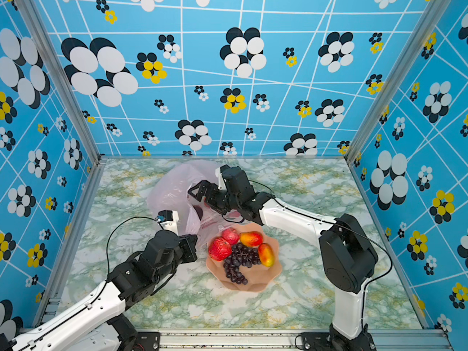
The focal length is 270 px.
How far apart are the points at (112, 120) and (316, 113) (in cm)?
84.8
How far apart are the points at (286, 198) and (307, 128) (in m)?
0.32
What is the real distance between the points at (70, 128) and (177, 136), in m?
0.43
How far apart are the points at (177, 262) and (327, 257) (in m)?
0.34
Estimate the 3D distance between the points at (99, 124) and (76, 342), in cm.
87.0
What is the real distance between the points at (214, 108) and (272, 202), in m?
0.56
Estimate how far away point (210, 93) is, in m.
1.03
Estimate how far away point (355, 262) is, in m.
0.51
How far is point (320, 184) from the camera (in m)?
1.13
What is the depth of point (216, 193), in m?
0.81
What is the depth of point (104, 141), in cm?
120.4
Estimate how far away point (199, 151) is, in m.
1.25
